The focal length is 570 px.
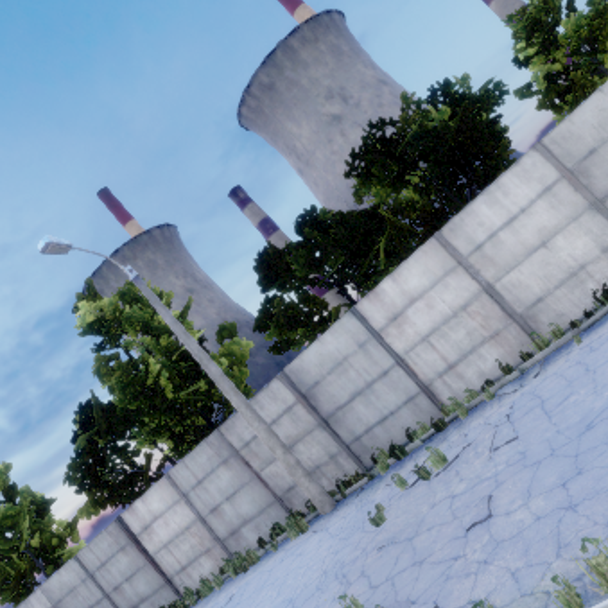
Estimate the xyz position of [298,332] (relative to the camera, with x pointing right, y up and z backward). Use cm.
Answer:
(-29, -106, -2065)

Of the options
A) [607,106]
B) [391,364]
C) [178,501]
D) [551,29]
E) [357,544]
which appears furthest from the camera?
[178,501]

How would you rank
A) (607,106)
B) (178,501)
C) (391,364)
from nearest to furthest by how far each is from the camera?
(607,106)
(391,364)
(178,501)

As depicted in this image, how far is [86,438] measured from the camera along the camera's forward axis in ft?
80.5

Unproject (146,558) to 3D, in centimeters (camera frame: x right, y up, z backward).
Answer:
(-560, -897, -1956)

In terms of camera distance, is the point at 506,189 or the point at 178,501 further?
the point at 178,501

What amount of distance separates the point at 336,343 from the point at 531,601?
10.2 meters

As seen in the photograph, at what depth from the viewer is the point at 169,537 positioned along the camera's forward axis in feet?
63.0

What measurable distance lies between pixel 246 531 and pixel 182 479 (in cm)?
268

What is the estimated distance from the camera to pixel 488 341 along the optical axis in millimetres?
14738

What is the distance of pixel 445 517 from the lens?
9671mm

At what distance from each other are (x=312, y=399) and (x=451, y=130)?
8.97 m

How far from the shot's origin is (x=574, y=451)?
27.8 feet

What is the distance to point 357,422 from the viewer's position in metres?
16.2

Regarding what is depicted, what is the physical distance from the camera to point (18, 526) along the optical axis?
24.1 metres

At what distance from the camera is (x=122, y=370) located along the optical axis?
19.7 m

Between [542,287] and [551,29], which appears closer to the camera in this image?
[542,287]

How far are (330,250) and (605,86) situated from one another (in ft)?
25.5

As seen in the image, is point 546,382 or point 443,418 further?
point 443,418

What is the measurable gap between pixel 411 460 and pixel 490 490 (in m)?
5.01

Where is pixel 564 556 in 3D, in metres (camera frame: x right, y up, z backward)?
(2.75, -2.73, -6.45)

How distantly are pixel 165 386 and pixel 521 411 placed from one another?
11.2 m

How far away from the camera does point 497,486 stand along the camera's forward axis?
9.26 m
